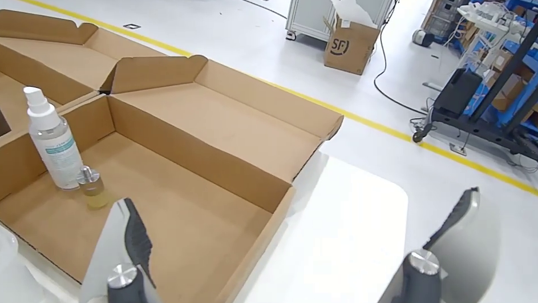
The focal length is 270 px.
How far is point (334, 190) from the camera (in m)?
0.453
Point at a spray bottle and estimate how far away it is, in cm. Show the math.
Pixel: (50, 132)
Endpoints: (34, 145), (70, 128)
Size in pixels = √((70 - 34)² + (145 - 128)²) = 40 px
True size ≈ 4.2 cm
Depth = focal length × true size / size in pixels = 270 × 4.2 / 40 = 28.4 cm
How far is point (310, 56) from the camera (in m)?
2.474
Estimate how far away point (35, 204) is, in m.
0.331
